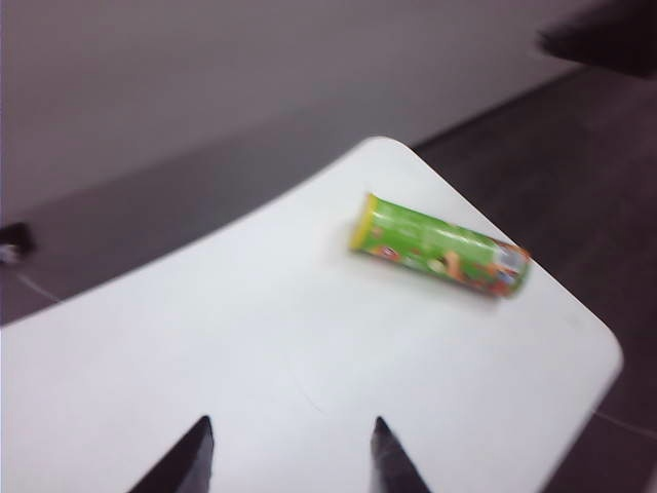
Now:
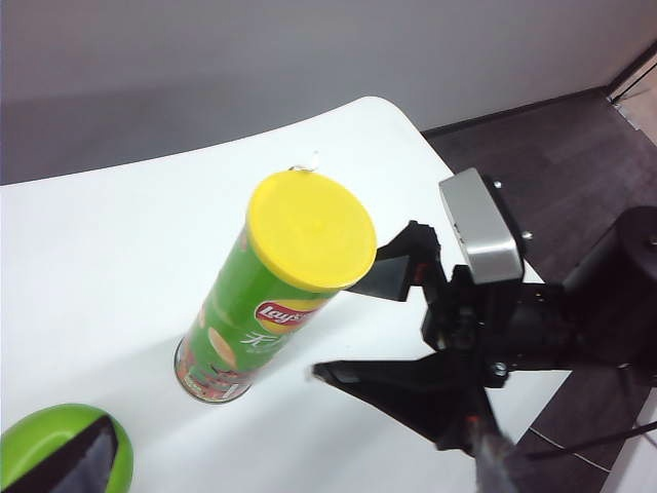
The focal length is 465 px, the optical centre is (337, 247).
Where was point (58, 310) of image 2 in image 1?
[108, 416]
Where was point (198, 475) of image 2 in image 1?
out of view
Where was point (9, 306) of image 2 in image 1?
[68, 420]
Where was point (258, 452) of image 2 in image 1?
out of view
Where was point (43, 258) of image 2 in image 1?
[90, 369]
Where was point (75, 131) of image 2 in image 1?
[114, 210]
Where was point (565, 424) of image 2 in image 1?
[640, 408]
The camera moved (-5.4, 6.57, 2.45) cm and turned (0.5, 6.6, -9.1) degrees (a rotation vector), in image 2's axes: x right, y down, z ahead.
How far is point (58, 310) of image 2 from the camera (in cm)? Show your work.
Same point in image 1: (108, 416)
Lens distortion: small
Without the rotation = (108, 416) rotated by (-0.5, -6.6, 9.1) degrees = (10, 387)
Shift in y = 387 - 310 = 77 px
Pixels from centre = 387 - 247 = 140 px
Depth = (focal length * move down - pixels from centre * move ahead) / shift = (465 * 6.57 - 140 * 2.45) / 77 = (3055.05 - 343) / 77 = 2712.05 / 77 = 35.2 cm
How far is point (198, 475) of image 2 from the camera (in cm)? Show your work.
Same point in image 1: out of view, so can't triangulate
Estimated depth: about 34.0 cm
